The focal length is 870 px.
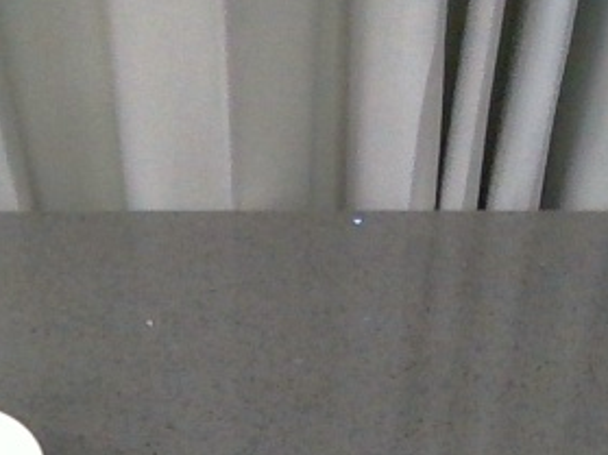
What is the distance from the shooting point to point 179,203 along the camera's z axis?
0.739 m

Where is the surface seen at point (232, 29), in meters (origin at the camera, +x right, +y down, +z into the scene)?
(-0.054, -0.145, 0.661)

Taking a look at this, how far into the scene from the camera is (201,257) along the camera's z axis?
67.1 centimetres

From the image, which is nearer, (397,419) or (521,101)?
(397,419)

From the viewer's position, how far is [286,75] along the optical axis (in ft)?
2.268

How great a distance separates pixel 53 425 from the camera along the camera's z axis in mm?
477

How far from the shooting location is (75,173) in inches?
29.51

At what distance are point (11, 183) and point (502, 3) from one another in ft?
1.354

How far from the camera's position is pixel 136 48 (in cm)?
67.8

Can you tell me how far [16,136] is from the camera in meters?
0.720

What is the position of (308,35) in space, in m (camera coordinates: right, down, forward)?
(0.002, -0.143, 0.681)

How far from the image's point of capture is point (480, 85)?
0.677 meters

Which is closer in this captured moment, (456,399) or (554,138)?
(456,399)

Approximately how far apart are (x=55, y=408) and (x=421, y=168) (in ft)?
1.184

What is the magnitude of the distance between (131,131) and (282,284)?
18.9cm

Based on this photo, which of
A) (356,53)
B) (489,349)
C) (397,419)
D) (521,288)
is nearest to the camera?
(397,419)

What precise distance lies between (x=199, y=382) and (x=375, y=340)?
0.122 m

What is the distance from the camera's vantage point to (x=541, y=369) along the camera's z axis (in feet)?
1.790

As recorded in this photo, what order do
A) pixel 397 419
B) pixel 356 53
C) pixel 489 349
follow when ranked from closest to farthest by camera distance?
pixel 397 419 → pixel 489 349 → pixel 356 53

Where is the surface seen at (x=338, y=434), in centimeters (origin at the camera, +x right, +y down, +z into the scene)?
(1.9, 11.6, 48.0)

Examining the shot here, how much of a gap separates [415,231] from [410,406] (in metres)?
0.240

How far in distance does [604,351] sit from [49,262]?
40.2cm
